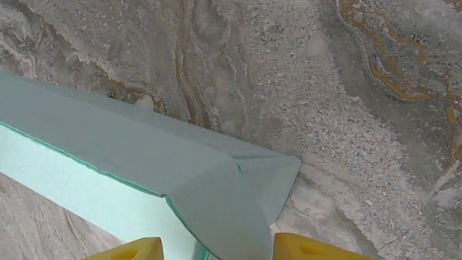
What is the projected distance from the fingertips to the paper box at [142, 173] along the approach direction (cm)?
Around 0.6 cm to go.
how much to nudge the hand left or right for the paper box at [142, 173]
In cm, please.
2.0 cm left.
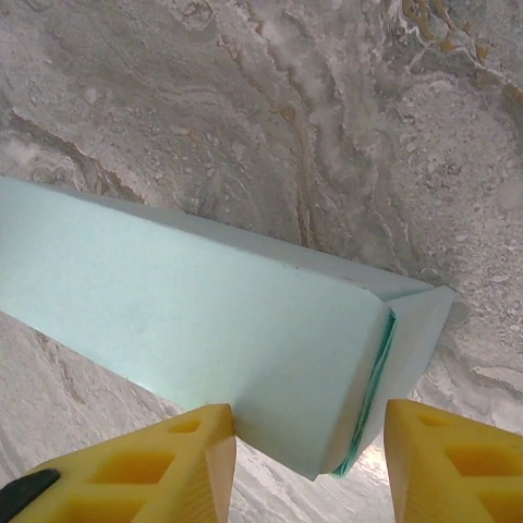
What is the projected distance from the fingertips to the paper box at [207, 311] along the approach direction (cm)?
Around 2.2 cm to go.
how much to nudge the hand left or right for the paper box at [207, 311]
In cm, please.
2.6 cm left.
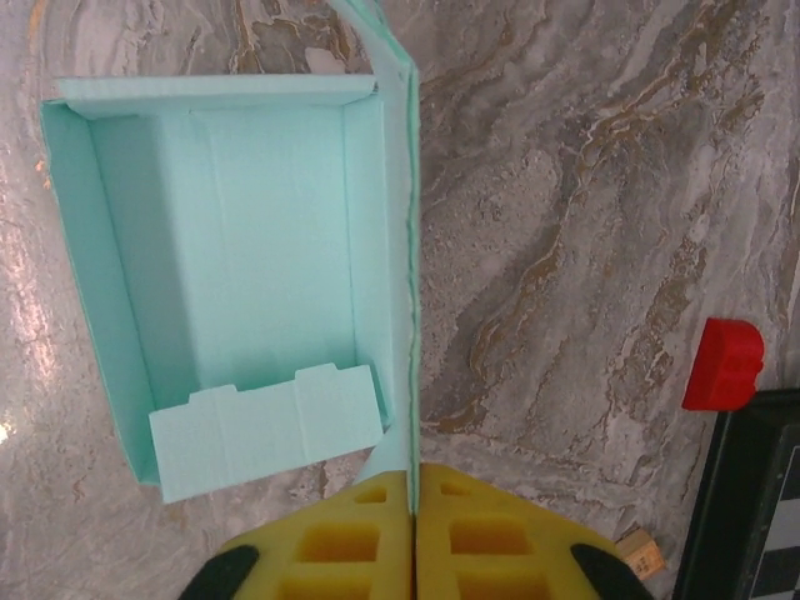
What is the projected distance from the fingertips to the paper box at [240, 209] along the approach direction (cm)?
Around 14.7 cm to go.
how much to nudge the hand left or right for the paper box at [240, 209]
In cm, please.
7.3 cm left.
